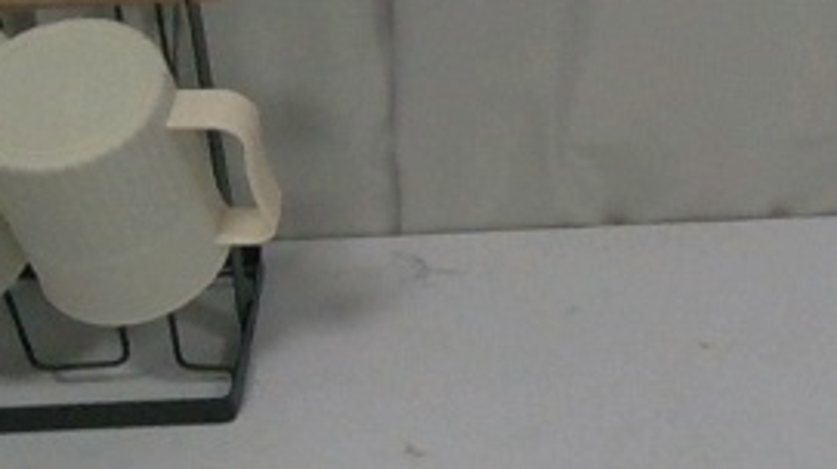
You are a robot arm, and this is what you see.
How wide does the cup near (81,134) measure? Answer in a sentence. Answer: The cup near (81,134) is roughly 9.7 centimetres across.
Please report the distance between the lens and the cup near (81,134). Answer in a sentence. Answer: Seen from the camera, the cup near (81,134) lies at a depth of 42.5 centimetres.
